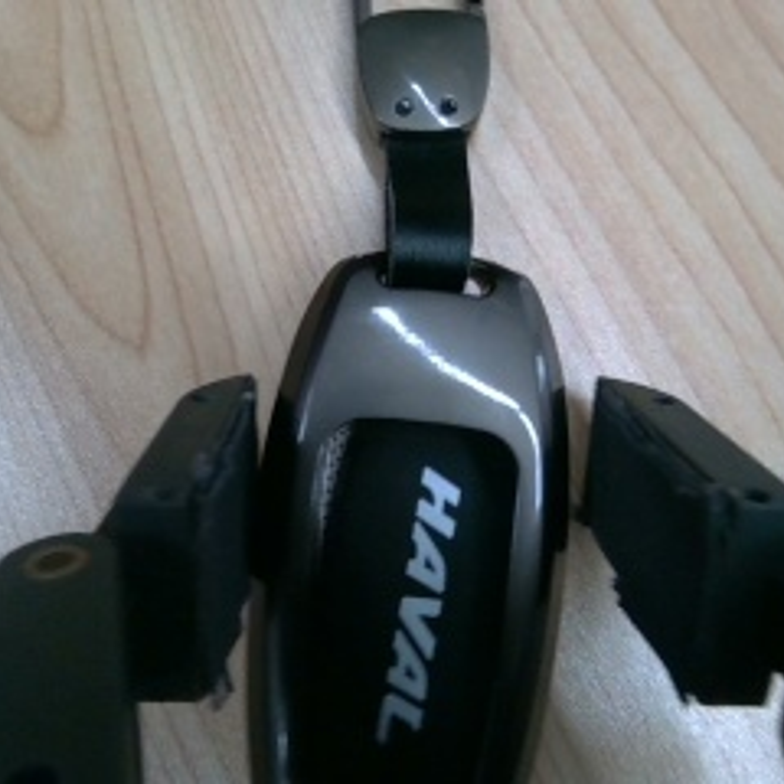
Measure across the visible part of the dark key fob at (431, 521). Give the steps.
Real size ≈ 3.4 cm
Edges: (263, 515), (564, 527)
Apparent size = √((564 − 263)² + (527 − 515)²) = 301 px
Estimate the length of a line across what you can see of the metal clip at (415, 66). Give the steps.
Real size ≈ 1.9 cm
Edges: (360, 66), (488, 66)
Apparent size = 488 − 360 = 128 px
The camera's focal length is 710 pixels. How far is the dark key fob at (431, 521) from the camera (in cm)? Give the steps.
Depth = focal length × real size / apparent size = 710 × 3.4 / 301 = 8.0 cm
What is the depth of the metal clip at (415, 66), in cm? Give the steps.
Depth = focal length × real size / apparent size = 710 × 1.9 / 128 = 10.5 cm
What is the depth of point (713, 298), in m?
0.11
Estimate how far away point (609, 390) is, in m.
0.09
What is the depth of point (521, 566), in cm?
7.8
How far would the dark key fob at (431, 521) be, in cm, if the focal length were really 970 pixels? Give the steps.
Depth = focal length × real size / apparent size = 970 × 3.4 / 301 = 11.0 cm
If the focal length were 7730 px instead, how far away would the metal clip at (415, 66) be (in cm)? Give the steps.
Depth = focal length × real size / apparent size = 7730 × 1.9 / 128 = 114.7 cm
